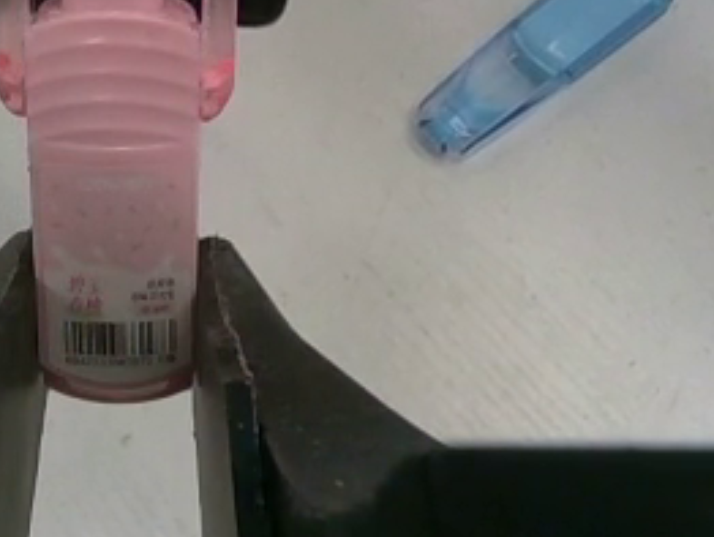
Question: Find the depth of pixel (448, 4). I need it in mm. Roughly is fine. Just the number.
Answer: 336

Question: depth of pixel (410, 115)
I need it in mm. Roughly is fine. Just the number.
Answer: 330

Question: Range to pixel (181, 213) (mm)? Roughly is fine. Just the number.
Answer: 124

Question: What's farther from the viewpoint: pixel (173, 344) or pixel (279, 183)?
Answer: pixel (279, 183)

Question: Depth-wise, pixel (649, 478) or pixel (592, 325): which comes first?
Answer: pixel (649, 478)

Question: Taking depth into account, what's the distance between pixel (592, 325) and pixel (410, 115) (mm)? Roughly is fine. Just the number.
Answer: 80

